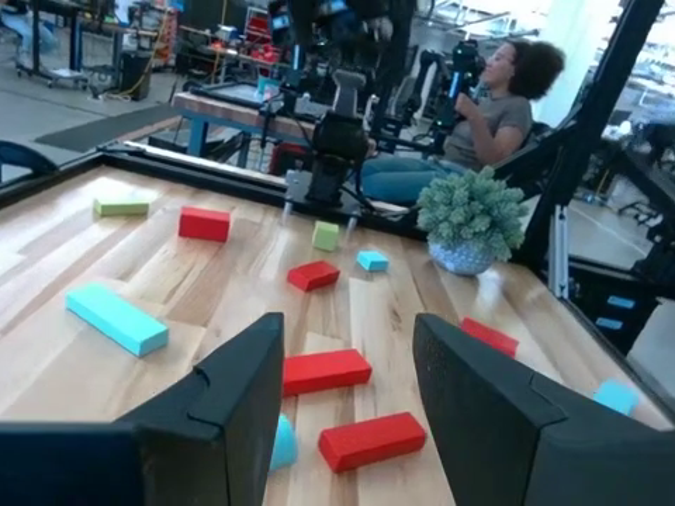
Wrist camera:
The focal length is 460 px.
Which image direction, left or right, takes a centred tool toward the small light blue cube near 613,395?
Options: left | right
right
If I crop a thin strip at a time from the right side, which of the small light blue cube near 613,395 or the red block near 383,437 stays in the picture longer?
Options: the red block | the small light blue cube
the red block
